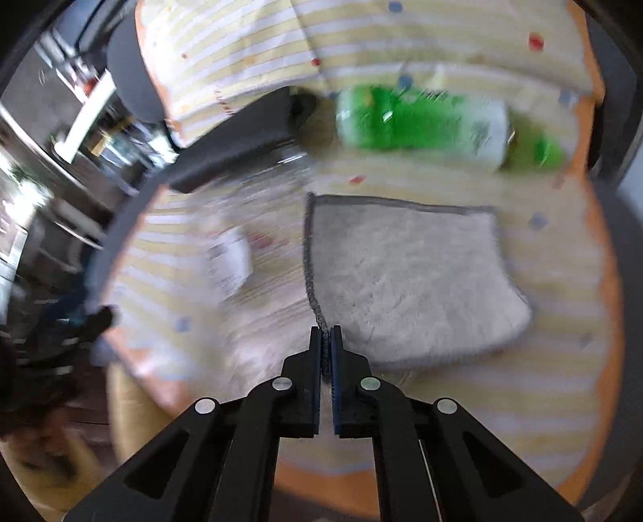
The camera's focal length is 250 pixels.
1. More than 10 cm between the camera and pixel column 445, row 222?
Yes
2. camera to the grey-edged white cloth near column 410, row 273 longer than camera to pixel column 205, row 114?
No
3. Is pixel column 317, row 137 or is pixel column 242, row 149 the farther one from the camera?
Pixel column 317, row 137
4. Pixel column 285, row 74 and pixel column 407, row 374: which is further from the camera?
Pixel column 285, row 74
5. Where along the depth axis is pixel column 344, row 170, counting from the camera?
21.1 cm
